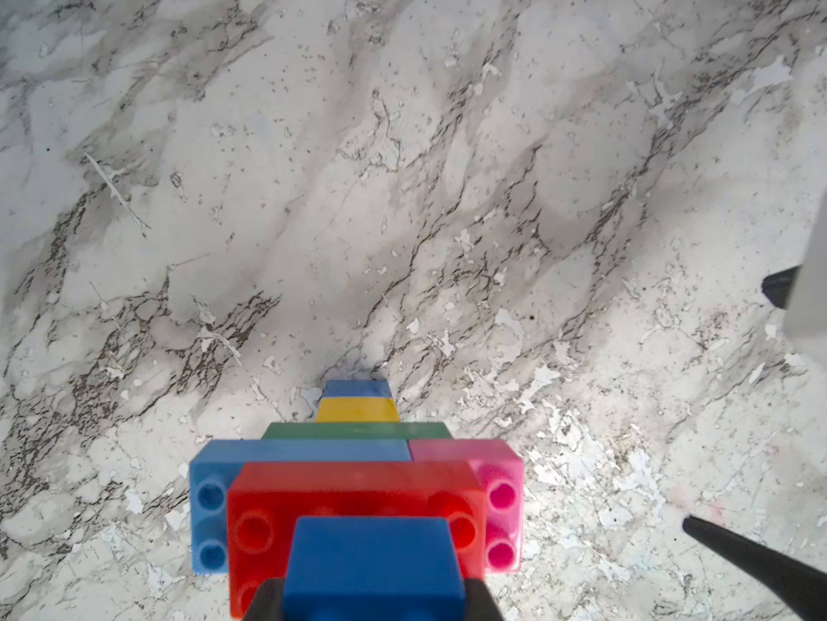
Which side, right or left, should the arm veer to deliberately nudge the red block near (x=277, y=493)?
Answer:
left
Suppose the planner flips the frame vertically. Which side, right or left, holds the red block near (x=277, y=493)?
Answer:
left
